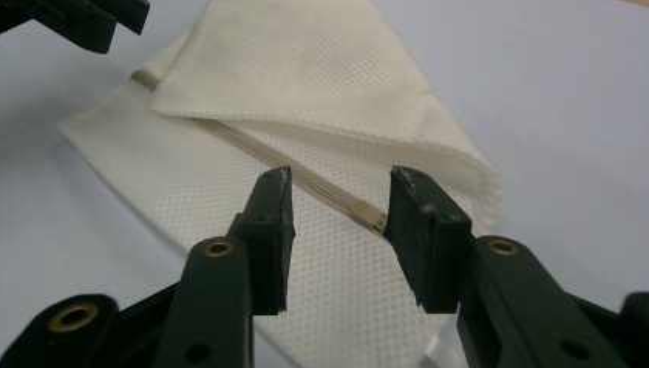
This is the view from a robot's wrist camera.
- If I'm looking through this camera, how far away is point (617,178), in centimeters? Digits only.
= 18.5
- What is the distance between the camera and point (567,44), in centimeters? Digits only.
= 24.7
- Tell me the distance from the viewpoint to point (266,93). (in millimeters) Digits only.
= 252
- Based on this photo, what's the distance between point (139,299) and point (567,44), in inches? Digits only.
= 13.2
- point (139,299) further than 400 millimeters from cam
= no
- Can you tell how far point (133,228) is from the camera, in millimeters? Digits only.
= 217
